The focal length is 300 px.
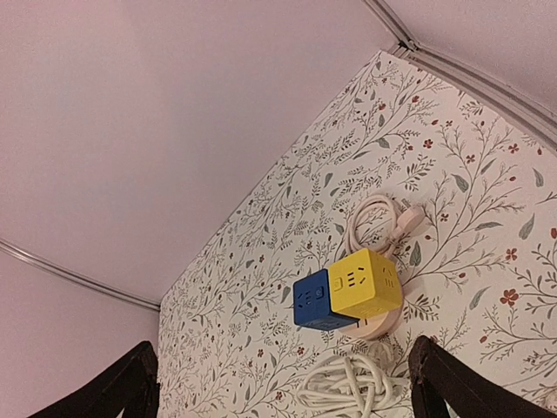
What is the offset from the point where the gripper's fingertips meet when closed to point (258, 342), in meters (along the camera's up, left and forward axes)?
(-0.198, 0.040, 0.420)

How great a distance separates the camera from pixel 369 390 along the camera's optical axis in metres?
0.281

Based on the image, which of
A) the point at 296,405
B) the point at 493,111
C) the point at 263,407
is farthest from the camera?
the point at 263,407

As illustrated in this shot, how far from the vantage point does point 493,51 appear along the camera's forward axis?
0.301m

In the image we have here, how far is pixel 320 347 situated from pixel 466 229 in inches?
10.27

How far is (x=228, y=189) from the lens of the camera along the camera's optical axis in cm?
78.0

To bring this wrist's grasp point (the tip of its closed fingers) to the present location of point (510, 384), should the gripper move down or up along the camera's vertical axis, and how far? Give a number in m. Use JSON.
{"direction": "down", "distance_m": 0.118}

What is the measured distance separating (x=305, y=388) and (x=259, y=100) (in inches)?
22.34

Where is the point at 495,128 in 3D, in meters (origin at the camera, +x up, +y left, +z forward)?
(0.104, -0.283, 0.311)

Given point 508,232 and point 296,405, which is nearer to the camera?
point 508,232

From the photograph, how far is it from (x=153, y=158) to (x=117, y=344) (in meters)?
0.663

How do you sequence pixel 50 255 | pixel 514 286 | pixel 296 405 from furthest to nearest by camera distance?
pixel 50 255
pixel 296 405
pixel 514 286

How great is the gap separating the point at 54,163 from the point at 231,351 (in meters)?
0.646

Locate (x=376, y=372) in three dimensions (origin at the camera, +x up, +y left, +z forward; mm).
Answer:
(-180, -105, 279)

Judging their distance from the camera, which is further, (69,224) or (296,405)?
(69,224)

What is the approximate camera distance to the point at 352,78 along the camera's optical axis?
63.0 centimetres

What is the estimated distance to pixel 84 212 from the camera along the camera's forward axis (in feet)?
2.428

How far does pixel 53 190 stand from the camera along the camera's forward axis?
0.669m

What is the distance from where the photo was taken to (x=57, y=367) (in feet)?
2.098

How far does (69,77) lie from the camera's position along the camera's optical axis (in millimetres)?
499

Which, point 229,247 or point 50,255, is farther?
point 50,255

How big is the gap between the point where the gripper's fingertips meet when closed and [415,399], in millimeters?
50

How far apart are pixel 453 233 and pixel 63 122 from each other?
0.802 meters

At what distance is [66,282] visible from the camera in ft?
2.815

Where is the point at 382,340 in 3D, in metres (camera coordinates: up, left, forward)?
(-0.167, -0.128, 0.333)

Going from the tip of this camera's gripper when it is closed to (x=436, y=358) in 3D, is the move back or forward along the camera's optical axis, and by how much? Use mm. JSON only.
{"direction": "back", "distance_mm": 19}

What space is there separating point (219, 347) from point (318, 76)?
25.42 inches
